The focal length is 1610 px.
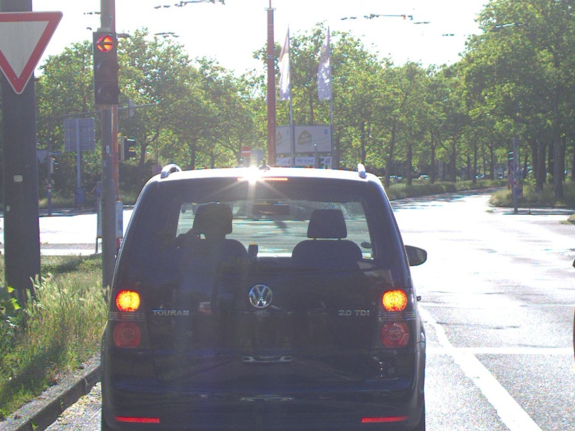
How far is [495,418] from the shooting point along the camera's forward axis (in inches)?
423

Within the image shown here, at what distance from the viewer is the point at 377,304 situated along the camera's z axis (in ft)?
26.2

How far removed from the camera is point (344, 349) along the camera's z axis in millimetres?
7989

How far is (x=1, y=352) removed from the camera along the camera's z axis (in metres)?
12.1

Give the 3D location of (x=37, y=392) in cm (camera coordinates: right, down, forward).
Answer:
(-168, 118, 1085)

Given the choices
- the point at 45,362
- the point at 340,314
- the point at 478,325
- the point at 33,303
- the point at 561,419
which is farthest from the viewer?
the point at 478,325

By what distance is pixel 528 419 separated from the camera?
418 inches

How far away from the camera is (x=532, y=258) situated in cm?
3529

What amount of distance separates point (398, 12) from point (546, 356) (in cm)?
2268

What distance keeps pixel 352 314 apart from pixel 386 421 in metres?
0.57

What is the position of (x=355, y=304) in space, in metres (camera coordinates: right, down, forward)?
(0.34, 0.44, 7.99)

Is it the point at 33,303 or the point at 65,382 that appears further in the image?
the point at 33,303

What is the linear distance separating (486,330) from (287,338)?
9.54 meters

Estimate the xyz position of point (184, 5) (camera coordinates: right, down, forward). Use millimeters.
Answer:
(-2136, -4310, 33367)

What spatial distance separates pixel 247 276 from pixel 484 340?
691 centimetres

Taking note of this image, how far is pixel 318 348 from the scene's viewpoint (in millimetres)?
8054

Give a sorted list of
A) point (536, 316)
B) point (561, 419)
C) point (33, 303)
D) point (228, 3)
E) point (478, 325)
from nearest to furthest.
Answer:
point (561, 419), point (33, 303), point (478, 325), point (536, 316), point (228, 3)

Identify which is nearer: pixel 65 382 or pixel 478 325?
pixel 65 382

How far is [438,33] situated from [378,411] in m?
33.4

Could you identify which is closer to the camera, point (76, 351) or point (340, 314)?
point (340, 314)

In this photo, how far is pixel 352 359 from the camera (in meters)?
7.97

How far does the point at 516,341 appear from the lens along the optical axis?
16.2 meters

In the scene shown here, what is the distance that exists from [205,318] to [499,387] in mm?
4816
